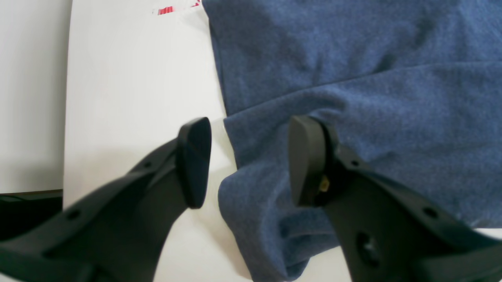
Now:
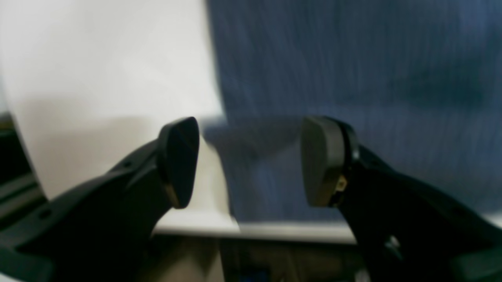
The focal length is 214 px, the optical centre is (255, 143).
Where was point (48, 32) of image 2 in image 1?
[118, 139]
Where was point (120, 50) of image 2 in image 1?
hidden
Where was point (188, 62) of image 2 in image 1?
[220, 175]
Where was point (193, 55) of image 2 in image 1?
[225, 170]
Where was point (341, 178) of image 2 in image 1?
on the gripper
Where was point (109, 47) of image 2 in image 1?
hidden
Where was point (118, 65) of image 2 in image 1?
hidden
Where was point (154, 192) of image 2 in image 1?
on the gripper
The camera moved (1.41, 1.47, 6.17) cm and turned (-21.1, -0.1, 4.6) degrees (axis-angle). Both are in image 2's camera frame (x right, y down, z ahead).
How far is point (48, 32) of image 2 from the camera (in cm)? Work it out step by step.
Match in image 1: (118, 139)
Lens distortion: too large to triangulate
Depth by eye ~ 19.4 cm
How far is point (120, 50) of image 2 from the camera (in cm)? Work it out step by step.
Match in image 1: hidden, so can't triangulate
Depth by eye ~ 17.7 cm
